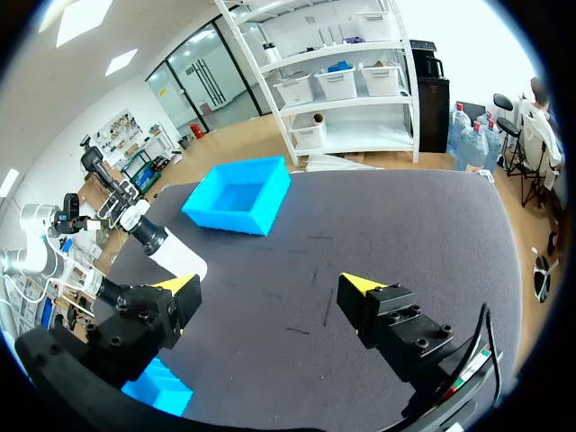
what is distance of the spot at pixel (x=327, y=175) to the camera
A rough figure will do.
Close to 0.42 metres.

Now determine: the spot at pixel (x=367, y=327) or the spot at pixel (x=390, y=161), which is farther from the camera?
My answer is the spot at pixel (x=390, y=161).

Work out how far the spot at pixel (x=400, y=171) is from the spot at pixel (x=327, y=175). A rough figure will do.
Approximately 0.17 metres.

